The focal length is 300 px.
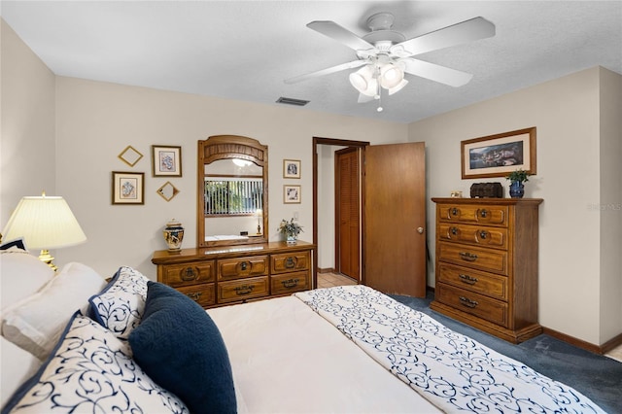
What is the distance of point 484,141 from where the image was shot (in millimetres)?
3594

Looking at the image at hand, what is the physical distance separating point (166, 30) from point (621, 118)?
404 cm

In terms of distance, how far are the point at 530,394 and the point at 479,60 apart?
2.50 metres

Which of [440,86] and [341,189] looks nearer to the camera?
[440,86]

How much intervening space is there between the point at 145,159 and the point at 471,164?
12.5 feet

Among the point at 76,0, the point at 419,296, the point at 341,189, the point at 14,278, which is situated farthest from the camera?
the point at 341,189

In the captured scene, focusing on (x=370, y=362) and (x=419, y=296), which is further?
(x=419, y=296)

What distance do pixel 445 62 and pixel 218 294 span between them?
9.88 feet

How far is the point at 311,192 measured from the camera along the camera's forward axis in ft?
13.0

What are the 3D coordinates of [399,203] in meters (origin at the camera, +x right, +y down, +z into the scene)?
(1.25, -0.05, 4.21)

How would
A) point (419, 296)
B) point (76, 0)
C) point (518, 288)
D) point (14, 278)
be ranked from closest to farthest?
1. point (14, 278)
2. point (76, 0)
3. point (518, 288)
4. point (419, 296)

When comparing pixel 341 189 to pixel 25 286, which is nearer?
pixel 25 286

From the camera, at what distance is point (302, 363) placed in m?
1.26

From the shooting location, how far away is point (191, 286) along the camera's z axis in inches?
114

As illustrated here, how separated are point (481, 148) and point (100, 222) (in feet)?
14.1

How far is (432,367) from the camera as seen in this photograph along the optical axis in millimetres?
1206

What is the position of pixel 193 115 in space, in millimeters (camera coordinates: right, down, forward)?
(-1304, -1023, 3320)

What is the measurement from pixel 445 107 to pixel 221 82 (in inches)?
109

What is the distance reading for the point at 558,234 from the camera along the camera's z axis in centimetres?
296

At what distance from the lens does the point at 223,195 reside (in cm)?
346

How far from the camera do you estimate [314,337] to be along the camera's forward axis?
4.91 ft

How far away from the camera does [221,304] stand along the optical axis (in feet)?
9.87

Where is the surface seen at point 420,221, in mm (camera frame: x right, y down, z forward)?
(1518, 196, 4141)
